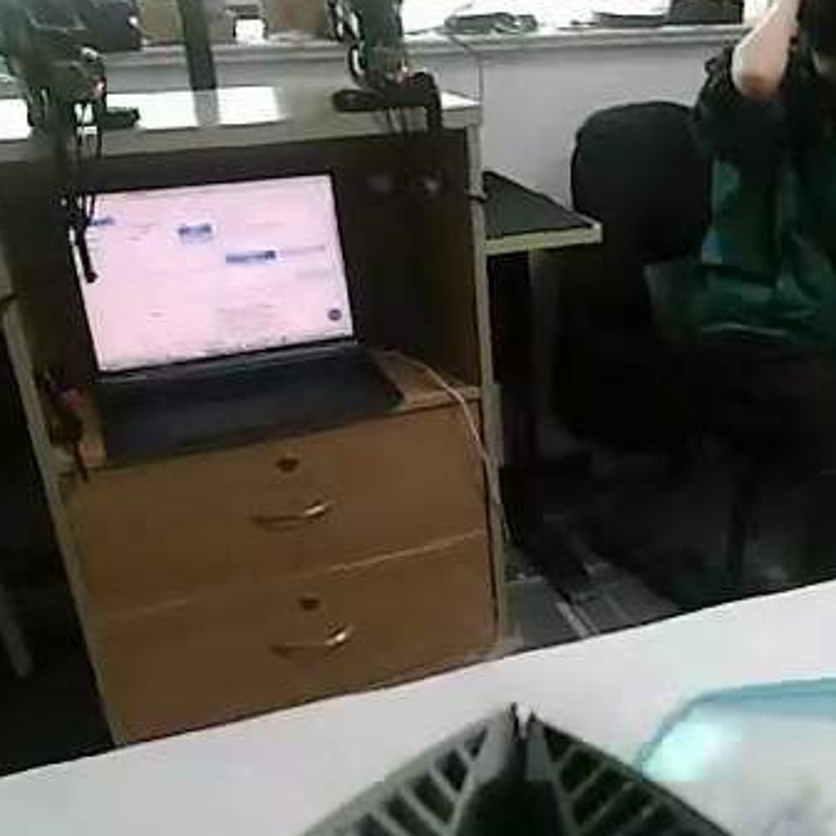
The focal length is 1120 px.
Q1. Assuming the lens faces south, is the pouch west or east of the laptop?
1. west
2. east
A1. 1

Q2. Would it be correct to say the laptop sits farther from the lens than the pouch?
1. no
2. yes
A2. 2

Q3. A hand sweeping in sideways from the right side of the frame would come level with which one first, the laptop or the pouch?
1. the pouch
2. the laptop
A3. 1

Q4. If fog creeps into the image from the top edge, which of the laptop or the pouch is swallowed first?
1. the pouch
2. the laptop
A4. 2

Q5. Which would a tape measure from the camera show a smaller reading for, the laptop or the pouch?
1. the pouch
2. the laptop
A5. 1

